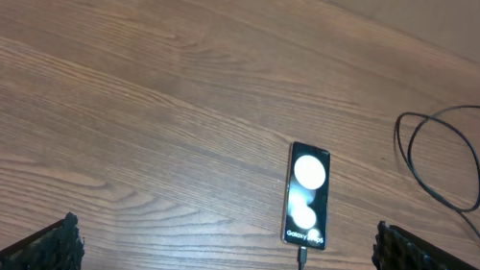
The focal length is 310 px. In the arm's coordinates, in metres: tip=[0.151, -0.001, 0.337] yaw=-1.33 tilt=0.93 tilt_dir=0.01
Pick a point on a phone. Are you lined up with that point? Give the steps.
Phone: pixel (306, 196)
Where the gripper would land, going straight down: (149, 263)
Error right in the image ≈ 0.229 m
Error up in the image ≈ 0.100 m
Image right, in the arm's axes = (cos(yaw), sin(yaw)) = (cos(-1.33), sin(-1.33)) = (0.238, -0.971)
Image up, in the arm's axes = (-sin(yaw), cos(yaw)) = (0.971, 0.238)
Move = error right × image right + error up × image up = 0.229 × (0.238, -0.971) + 0.100 × (0.971, 0.238) = (0.152, -0.199) m
Goal = tip + move = (0.151, -0.001) + (0.152, -0.199) = (0.303, -0.200) m
Length of the move = √(0.152² + (-0.199)²) = 0.250 m
Lined up (within 0.02 m)? 0.250 ≥ 0.02, so no
